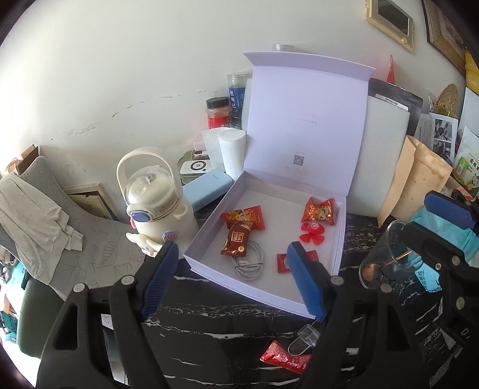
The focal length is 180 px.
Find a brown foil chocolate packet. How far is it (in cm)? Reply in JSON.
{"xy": [235, 246], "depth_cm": 29.5}
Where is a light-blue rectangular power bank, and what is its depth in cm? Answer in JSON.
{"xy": [215, 182], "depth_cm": 41.0}
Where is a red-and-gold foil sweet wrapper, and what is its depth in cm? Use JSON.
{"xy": [315, 212], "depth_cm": 32.1}
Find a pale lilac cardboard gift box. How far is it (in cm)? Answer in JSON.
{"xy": [308, 103], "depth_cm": 28.0}
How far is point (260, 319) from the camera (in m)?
0.224
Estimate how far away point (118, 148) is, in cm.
56.1
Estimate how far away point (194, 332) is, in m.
0.213
